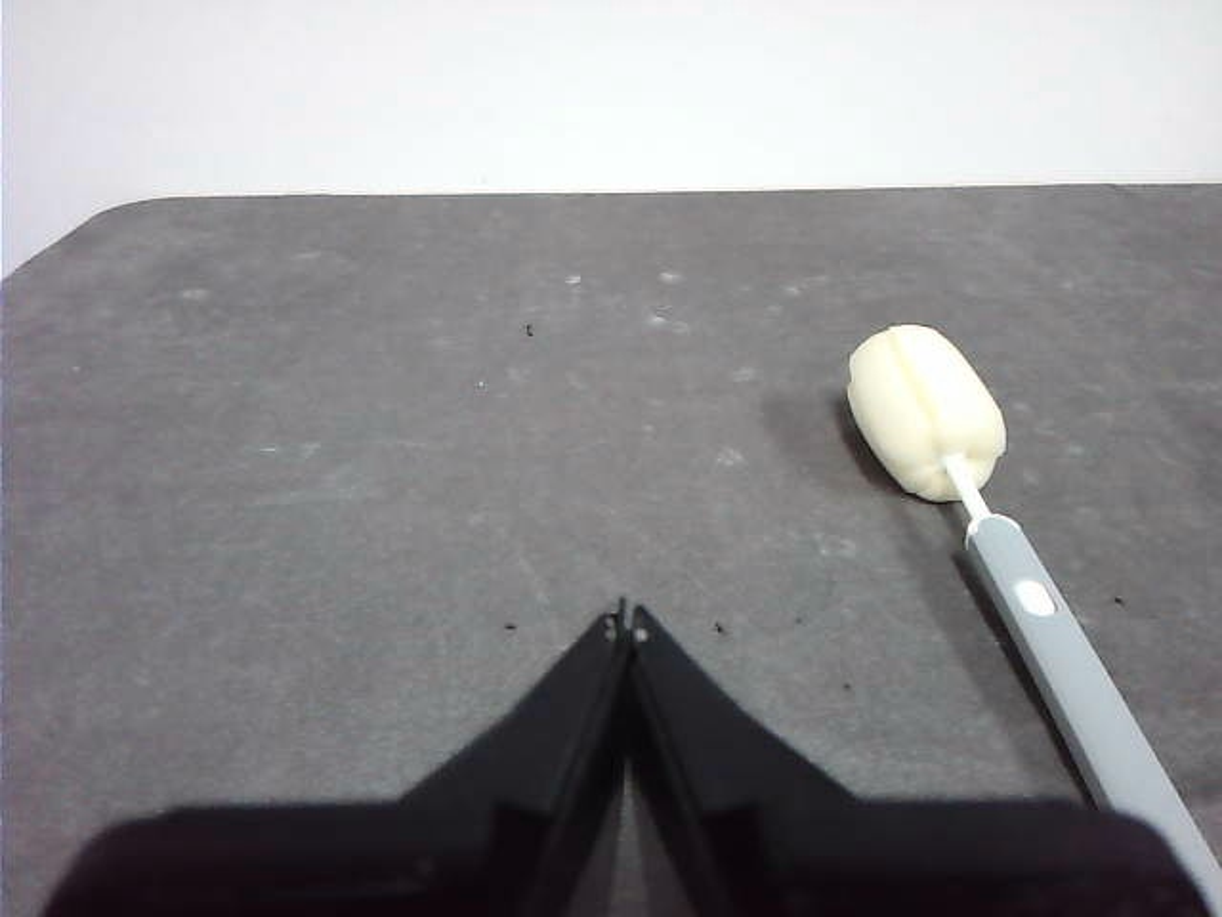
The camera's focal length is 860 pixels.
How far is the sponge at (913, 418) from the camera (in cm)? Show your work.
True size ≈ 5.1 cm
Edges: (872, 445), (978, 378)
Size in the image = √((978 − 872)² + (445 − 378)²) = 125 px
Distance = focal length × true size / size in the image = 860 × 5.1 / 125 = 35.1 cm
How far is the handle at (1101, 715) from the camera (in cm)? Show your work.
True size ≈ 2.0 cm
Edges: (1063, 738), (1124, 703)
Size in the image = √((1124 − 1063)² + (738 − 703)²) = 70 px
Distance = focal length × true size / size in the image = 860 × 2.0 / 70 = 24.6 cm
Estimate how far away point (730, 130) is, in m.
0.69
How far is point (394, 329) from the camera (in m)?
0.50
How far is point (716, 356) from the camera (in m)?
0.48
